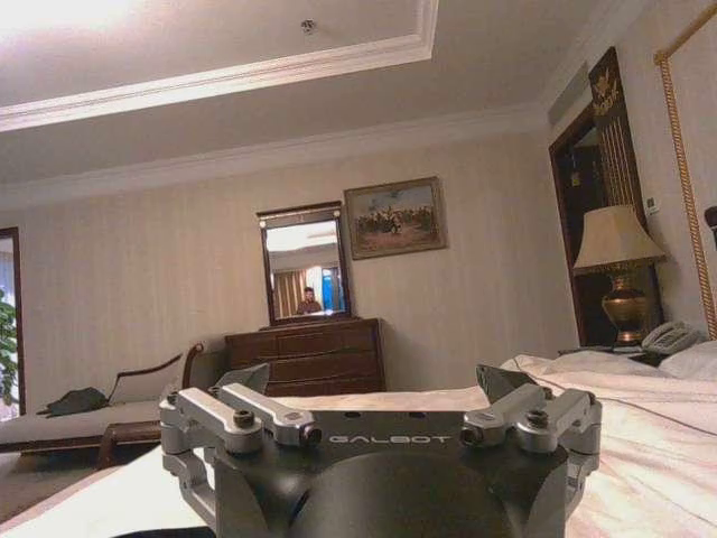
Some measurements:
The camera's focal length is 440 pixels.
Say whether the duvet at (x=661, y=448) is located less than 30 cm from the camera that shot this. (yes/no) No.
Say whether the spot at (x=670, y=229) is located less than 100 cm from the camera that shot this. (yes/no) No.
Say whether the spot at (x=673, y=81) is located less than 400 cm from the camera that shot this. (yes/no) Yes.
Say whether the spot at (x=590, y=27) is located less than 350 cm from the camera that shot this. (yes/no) Yes.
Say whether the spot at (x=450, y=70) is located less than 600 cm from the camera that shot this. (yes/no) Yes.
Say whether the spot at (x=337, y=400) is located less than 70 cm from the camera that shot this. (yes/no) No.
